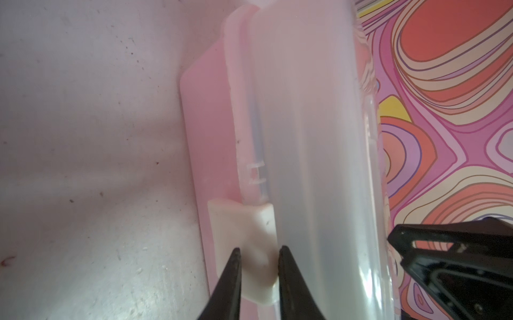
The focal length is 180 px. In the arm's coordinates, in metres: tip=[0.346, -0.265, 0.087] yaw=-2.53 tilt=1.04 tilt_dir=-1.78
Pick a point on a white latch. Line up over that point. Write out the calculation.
White latch: pixel (243, 222)
Spot straight below the gripper: (256, 260)
Offset right in the image ≈ -0.010 m
Offset up in the image ≈ 0.019 m
Image right, in the arm's axes = (cos(yaw), sin(yaw)) = (cos(-2.53), sin(-2.53)) = (-0.819, -0.574)
Image up, in the arm's axes = (-sin(yaw), cos(yaw)) = (0.574, -0.819)
Move = offset right × image right + offset up × image up = -0.010 × (-0.819, -0.574) + 0.019 × (0.574, -0.819) = (0.019, -0.010) m
Target = tip + move = (0.346, -0.265) + (0.019, -0.010) = (0.365, -0.275) m
Distance to move = √(0.019² + (-0.010)²) = 0.021 m
Lined up already (within 0.02 m)? 0.021 ≥ 0.02, so no
